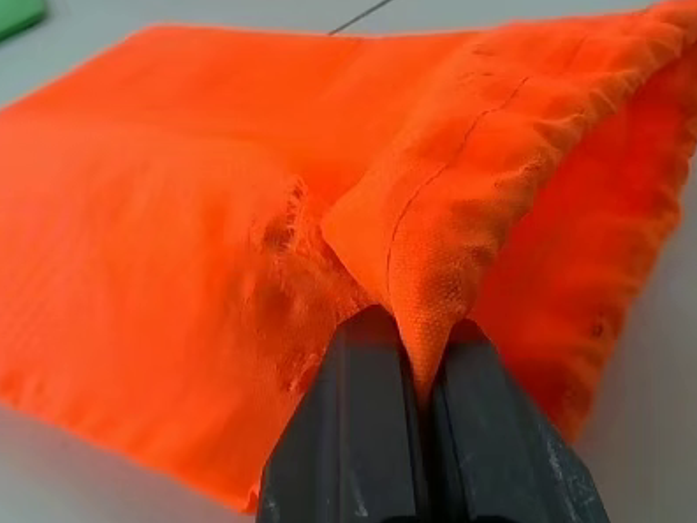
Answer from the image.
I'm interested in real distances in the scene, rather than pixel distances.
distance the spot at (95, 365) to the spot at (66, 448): 32mm
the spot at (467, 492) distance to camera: 63mm
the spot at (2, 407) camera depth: 164mm
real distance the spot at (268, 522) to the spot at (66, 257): 101mm
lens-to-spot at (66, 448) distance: 149mm
